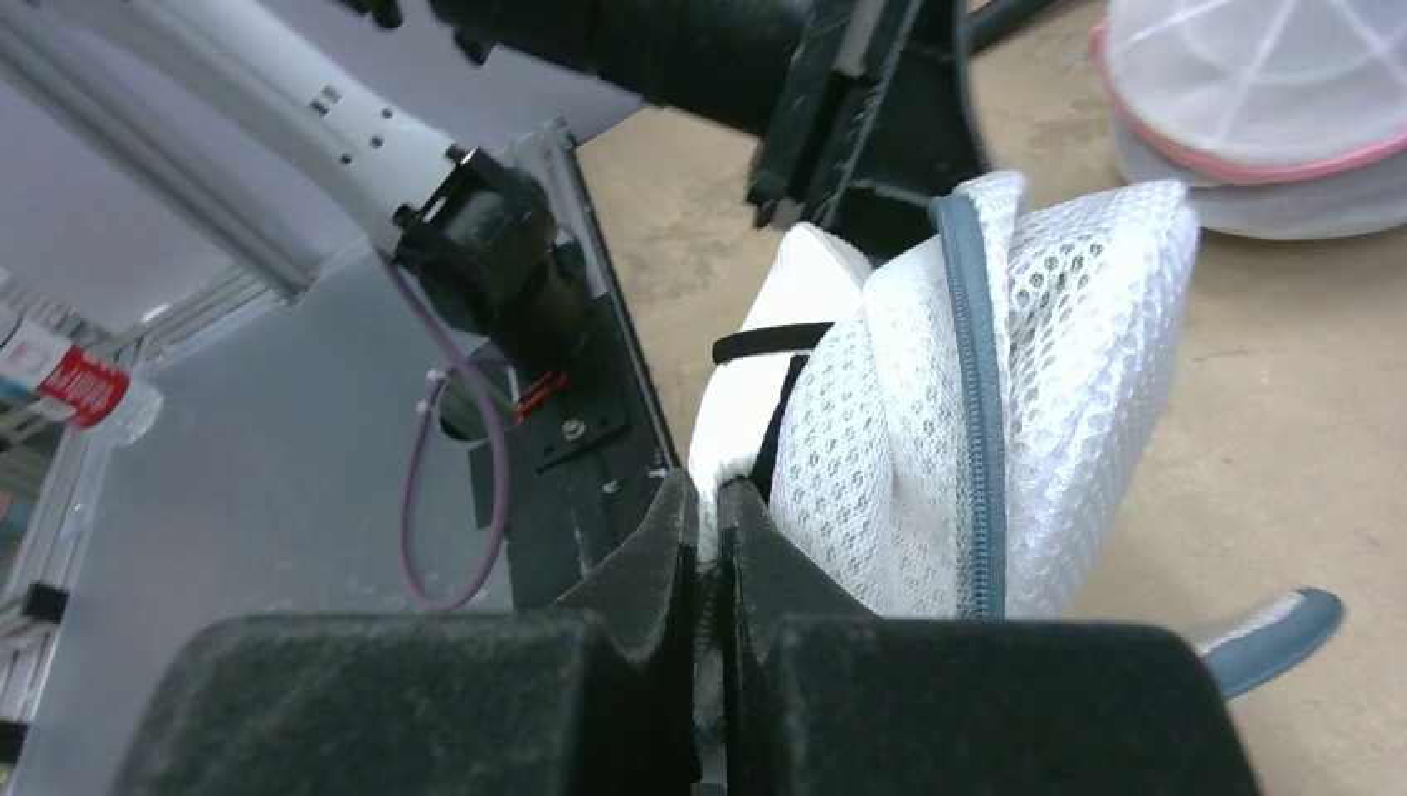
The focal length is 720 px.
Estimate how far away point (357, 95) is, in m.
0.372
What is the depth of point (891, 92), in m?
0.205
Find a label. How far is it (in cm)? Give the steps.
Position in the image: (80, 382)
Endpoints: (40, 410), (76, 345)
Size in pixels = sqrt((76 - 40)^2 + (410 - 345)^2) = 74 px
Real size ≈ 6.1 cm
Distance from the camera = focal length * real size / size in pixels = 720 * 6.1 / 74 = 59.4 cm
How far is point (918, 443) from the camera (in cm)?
12.1
